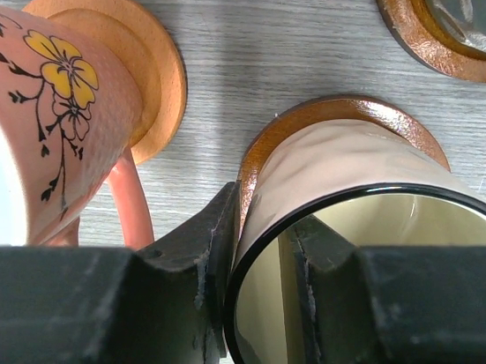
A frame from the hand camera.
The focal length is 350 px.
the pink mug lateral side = Left.
